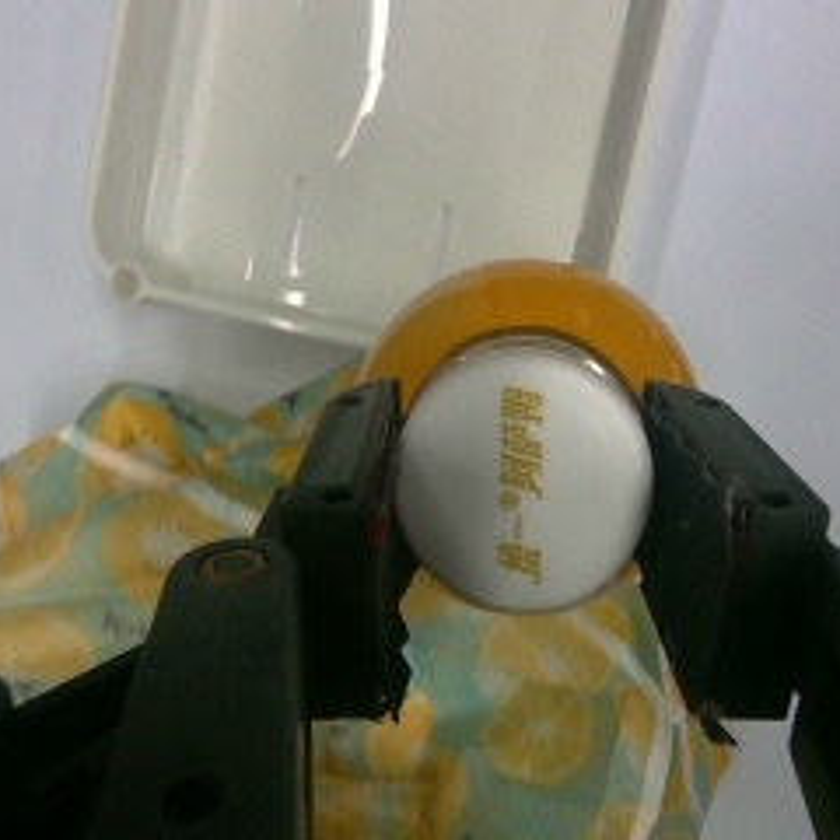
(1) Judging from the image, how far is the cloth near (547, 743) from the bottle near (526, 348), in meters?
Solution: That's roughly 0.245 m.
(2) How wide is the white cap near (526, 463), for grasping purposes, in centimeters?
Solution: About 3.0 cm.
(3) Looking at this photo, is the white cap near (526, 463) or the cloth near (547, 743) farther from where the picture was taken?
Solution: My answer is the cloth.
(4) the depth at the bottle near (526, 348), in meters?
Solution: Roughly 0.093 m.
